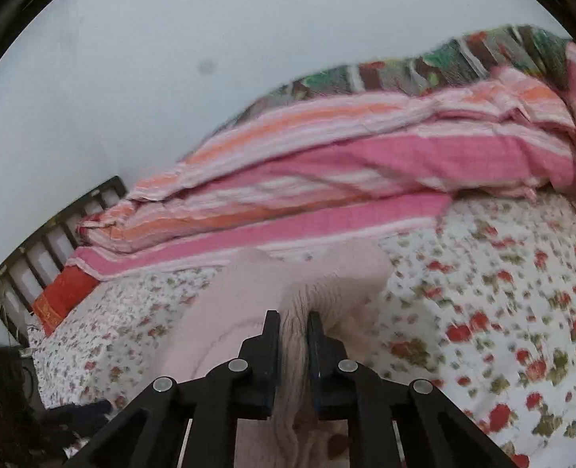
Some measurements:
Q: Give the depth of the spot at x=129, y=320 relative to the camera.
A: 379 millimetres
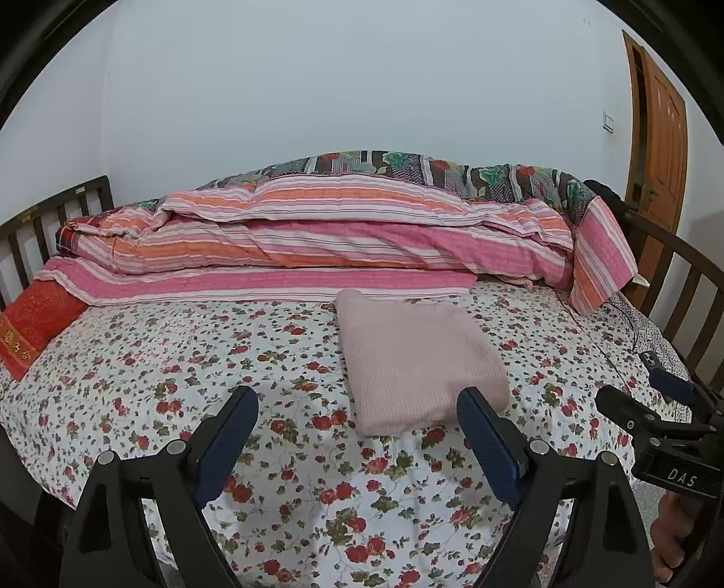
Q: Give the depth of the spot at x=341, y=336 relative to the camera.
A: 431 millimetres
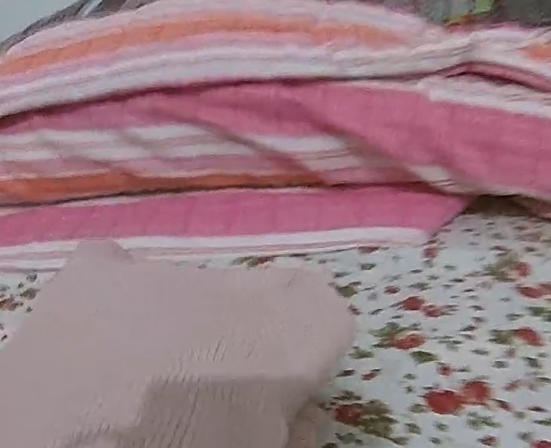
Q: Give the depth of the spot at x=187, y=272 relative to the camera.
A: 343 millimetres
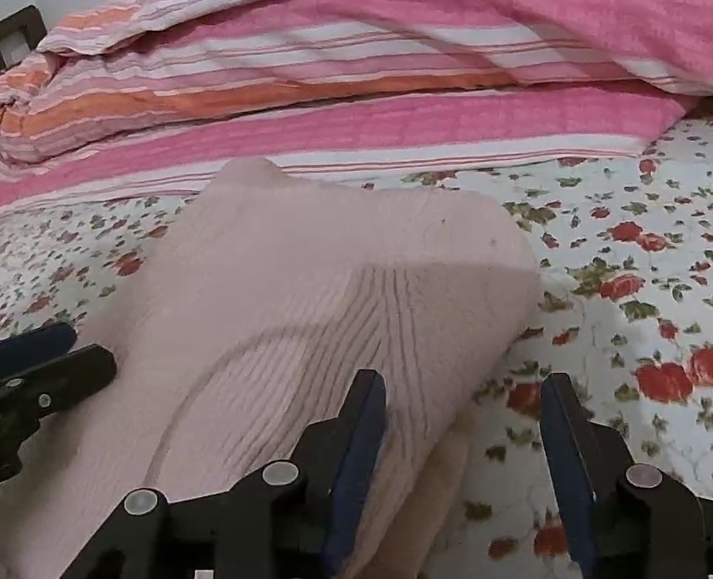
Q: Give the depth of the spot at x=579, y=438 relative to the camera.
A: 85 millimetres
